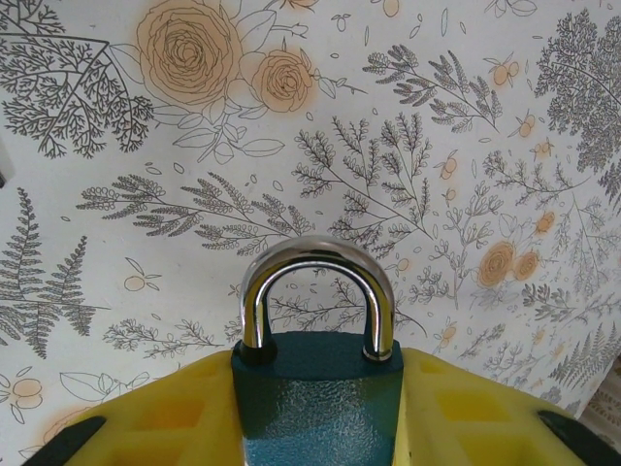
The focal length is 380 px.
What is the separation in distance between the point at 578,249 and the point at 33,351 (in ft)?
1.35

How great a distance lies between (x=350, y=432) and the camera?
7.7 cm

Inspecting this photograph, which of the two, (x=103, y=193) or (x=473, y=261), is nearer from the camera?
(x=103, y=193)

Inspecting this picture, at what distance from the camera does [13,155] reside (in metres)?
0.14

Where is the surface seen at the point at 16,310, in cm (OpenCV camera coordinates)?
(-12.5, 3.2, 15.7)

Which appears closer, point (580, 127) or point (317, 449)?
point (317, 449)

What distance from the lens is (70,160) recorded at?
0.478 ft

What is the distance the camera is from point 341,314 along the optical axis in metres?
0.24

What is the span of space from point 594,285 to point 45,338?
0.47 m

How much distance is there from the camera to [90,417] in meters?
0.06

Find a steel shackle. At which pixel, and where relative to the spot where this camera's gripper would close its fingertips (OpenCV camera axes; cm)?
(382, 315), offset (1.2, -1.8, -1.7)

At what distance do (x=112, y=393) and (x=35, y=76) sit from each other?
0.15m

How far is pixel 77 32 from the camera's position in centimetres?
13.2

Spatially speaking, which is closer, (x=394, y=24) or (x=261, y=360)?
(x=261, y=360)

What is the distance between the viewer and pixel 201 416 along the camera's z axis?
0.07 metres

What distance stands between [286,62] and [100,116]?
80mm

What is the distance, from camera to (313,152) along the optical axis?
0.625ft

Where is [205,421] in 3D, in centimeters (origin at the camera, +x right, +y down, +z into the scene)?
(-1.8, 3.1, 6.2)
